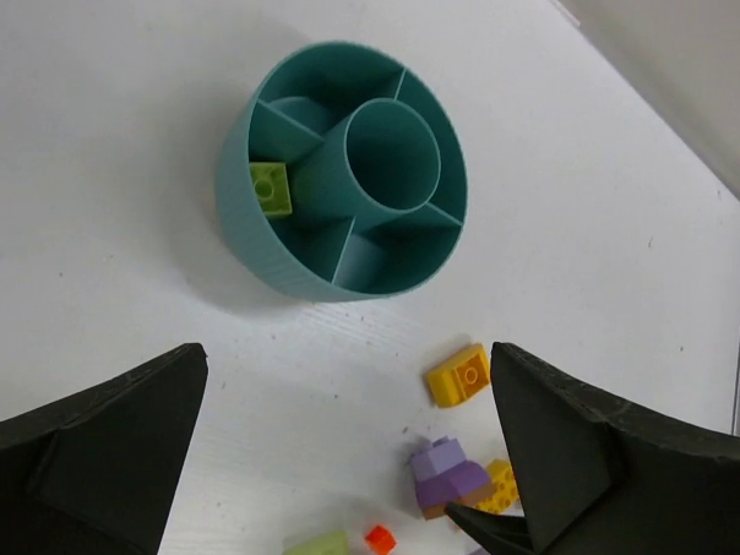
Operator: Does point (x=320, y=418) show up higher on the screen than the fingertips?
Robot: nope
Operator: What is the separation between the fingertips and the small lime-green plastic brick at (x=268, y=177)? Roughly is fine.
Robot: about 0.18 metres
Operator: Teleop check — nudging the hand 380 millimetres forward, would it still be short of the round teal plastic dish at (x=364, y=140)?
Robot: nope
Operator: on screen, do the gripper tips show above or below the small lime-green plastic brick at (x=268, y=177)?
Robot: below
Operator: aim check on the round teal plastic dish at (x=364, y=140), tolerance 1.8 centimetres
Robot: nope
